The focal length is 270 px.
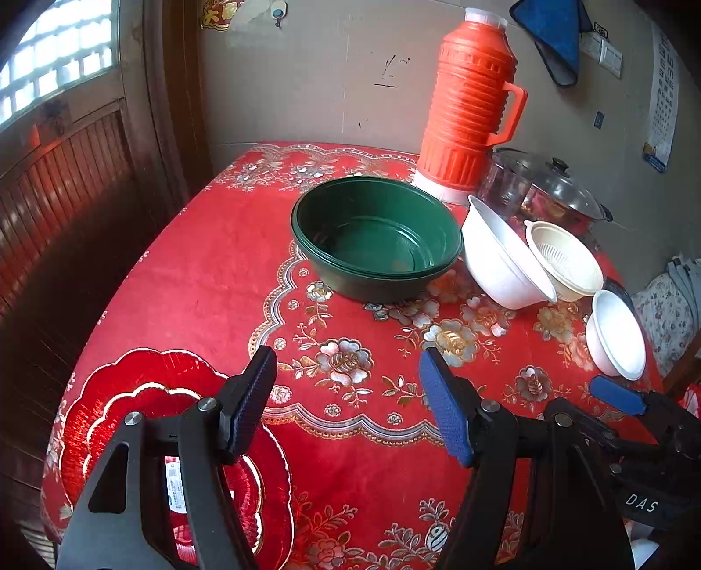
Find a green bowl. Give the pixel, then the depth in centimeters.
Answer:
(377,240), 33.1 centimeters

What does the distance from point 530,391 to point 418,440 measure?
12.9 cm

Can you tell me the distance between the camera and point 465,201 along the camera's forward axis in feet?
1.374

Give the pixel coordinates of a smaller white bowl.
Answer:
(615,334)

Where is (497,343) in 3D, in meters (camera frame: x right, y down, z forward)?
(0.153, 0.060, 0.246)

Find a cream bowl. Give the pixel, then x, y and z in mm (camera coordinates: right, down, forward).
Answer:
(566,261), at (356, -40, 339)

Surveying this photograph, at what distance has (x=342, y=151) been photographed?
0.538 metres

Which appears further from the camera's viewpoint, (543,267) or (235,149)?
(235,149)

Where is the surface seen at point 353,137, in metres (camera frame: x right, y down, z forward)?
(0.007, -0.344, 0.565)

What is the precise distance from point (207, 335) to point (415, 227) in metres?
0.269

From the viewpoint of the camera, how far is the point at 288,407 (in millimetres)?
194

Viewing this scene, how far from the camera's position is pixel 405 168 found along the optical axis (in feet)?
1.653

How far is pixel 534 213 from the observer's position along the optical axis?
402 millimetres

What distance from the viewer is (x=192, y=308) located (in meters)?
0.248

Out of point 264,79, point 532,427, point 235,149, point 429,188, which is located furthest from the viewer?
point 235,149

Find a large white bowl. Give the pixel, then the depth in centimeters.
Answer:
(499,258), 21.5 centimeters

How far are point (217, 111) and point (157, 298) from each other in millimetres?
550

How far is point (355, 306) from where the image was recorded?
0.265m

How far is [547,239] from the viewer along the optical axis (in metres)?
0.346

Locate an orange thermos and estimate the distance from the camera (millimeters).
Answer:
(472,104), 298 millimeters

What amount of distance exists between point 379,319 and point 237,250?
7.48 inches

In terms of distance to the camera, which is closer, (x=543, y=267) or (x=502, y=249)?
(x=502, y=249)

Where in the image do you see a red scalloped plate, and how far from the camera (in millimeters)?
[131,403], 148 millimeters
